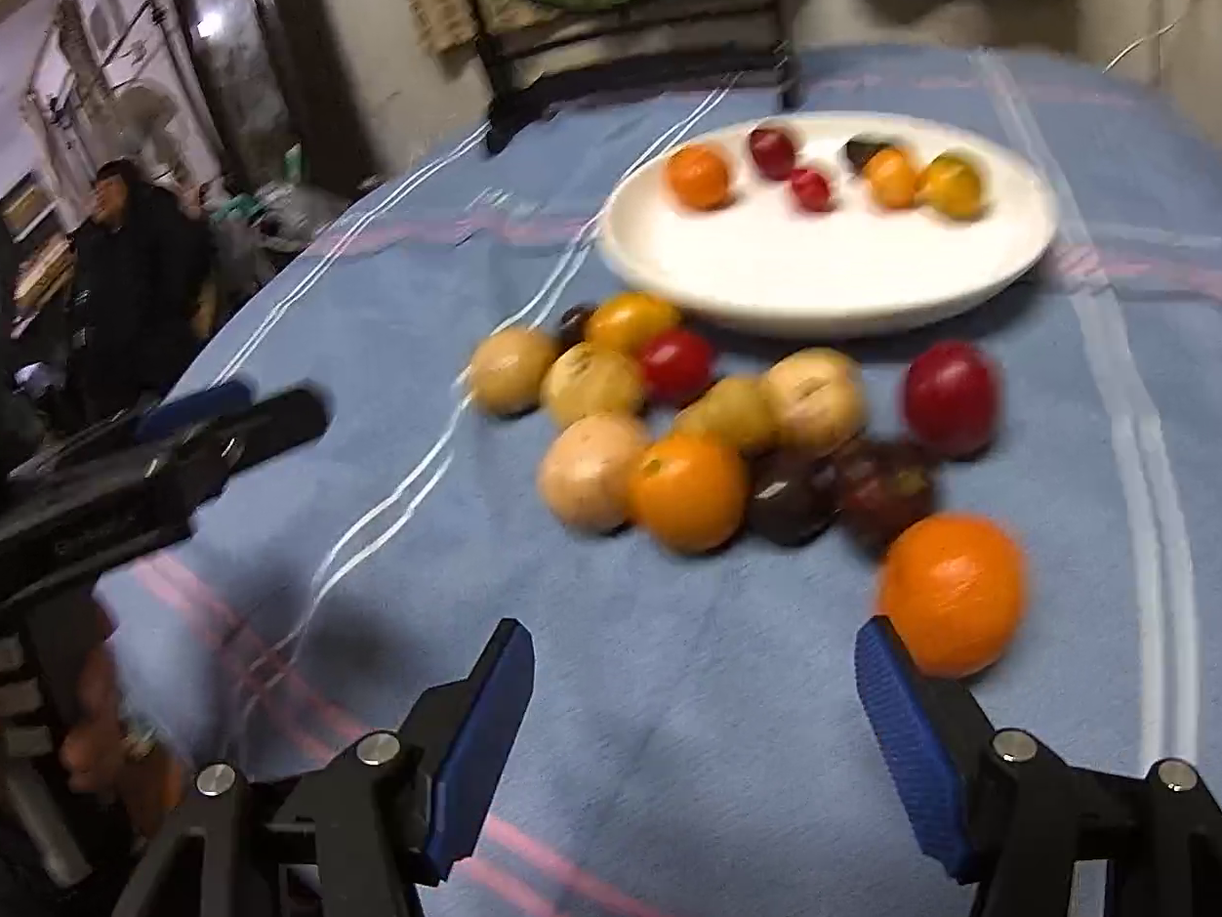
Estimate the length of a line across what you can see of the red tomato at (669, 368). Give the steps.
Real size ≈ 3.0 cm
Edge pixels: (643, 376), (714, 357)
Size in pixels = √((714 − 643)² + (376 − 357)²) = 73 px
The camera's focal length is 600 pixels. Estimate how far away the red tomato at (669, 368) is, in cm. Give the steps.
Distance from the camera = focal length × real size / size in pixels = 600 × 3.0 / 73 = 24.7 cm
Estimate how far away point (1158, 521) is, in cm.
16.6
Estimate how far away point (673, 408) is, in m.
0.250
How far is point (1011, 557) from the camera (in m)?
0.142
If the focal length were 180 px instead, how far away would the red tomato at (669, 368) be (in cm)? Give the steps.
Distance from the camera = focal length × real size / size in pixels = 180 × 3.0 / 73 = 7.4 cm
